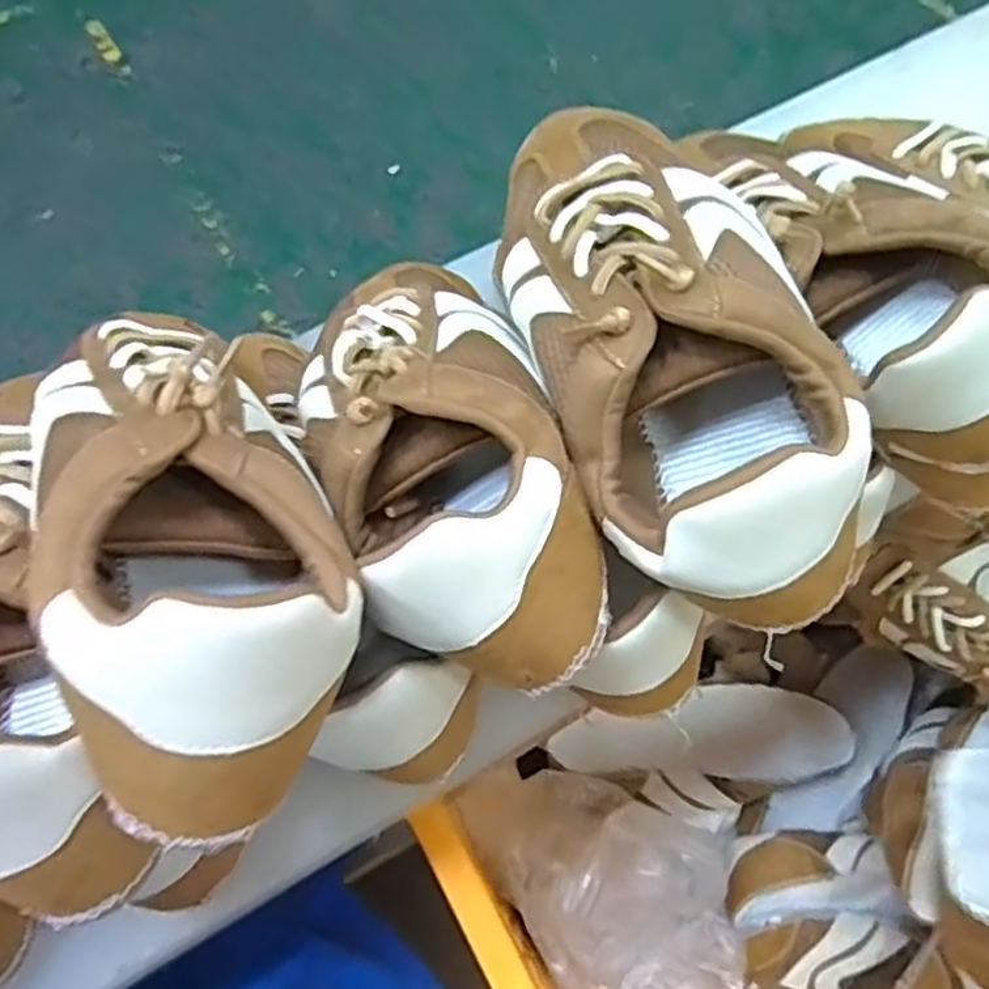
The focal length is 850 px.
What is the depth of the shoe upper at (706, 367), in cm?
31.8
